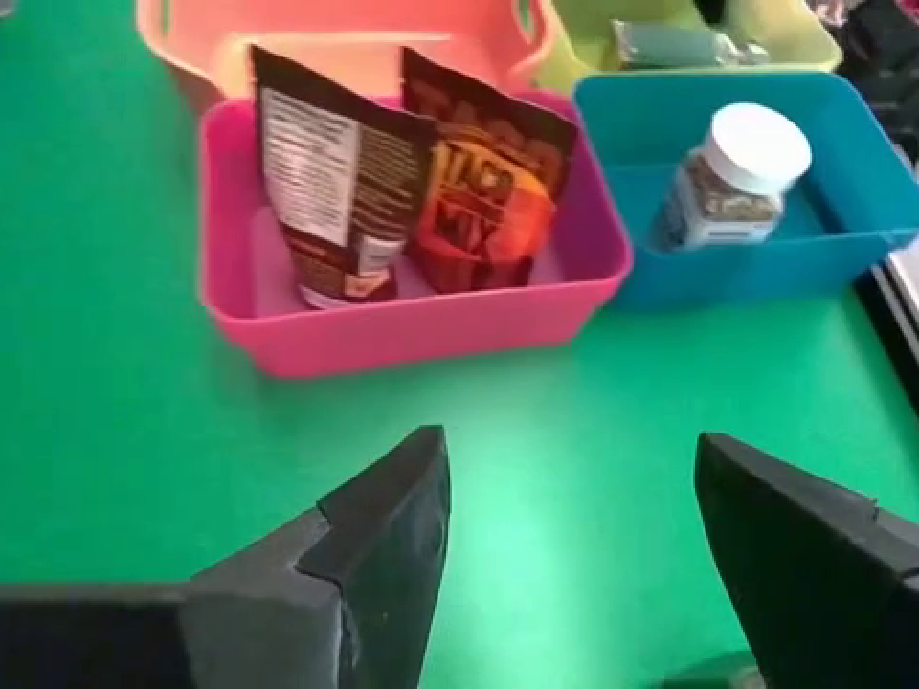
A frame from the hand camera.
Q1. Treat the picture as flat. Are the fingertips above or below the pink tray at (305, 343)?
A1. below

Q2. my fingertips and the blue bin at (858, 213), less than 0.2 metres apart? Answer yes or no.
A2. no

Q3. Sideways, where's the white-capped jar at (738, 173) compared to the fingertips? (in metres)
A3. 0.083 metres to the right

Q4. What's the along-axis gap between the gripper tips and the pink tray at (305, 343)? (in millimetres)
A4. 155 millimetres

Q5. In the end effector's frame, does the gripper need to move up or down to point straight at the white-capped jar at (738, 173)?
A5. up

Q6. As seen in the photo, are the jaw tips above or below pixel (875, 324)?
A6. below

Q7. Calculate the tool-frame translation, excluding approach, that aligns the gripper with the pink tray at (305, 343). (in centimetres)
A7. 10.4 centimetres to the left, 3.6 centimetres down

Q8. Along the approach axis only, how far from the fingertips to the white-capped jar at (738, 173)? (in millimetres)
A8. 184 millimetres

